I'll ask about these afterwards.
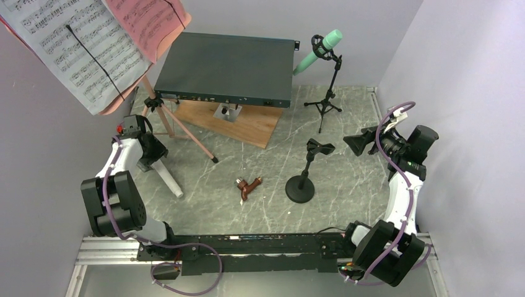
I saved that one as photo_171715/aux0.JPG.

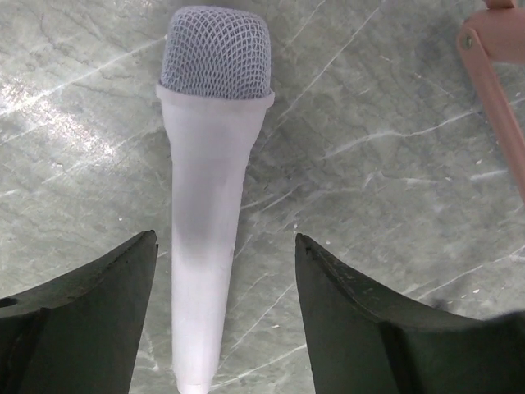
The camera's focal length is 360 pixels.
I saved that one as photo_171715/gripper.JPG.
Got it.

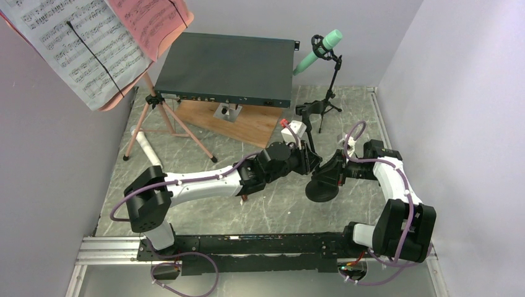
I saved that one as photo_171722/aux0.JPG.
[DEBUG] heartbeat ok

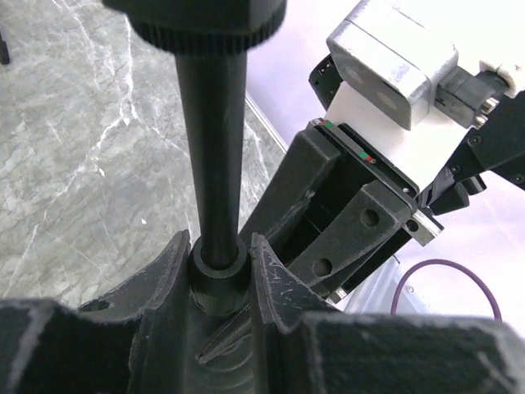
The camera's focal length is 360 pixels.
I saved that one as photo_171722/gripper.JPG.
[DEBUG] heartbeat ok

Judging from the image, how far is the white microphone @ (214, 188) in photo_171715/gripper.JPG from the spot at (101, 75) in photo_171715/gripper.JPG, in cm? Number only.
7.6
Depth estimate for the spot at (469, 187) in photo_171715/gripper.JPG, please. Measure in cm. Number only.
23.5
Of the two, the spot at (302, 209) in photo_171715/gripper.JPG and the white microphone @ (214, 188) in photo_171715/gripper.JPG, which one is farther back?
spot at (302, 209) in photo_171715/gripper.JPG
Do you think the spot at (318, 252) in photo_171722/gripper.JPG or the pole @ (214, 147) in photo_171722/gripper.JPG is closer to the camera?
pole @ (214, 147) in photo_171722/gripper.JPG
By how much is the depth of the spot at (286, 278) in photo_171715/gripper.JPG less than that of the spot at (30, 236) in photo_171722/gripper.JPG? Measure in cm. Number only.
5.6
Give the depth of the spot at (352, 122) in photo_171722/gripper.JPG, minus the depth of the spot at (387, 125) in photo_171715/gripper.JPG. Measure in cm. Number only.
-3.4
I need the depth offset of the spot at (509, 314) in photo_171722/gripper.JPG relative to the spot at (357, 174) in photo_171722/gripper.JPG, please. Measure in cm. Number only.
40.1
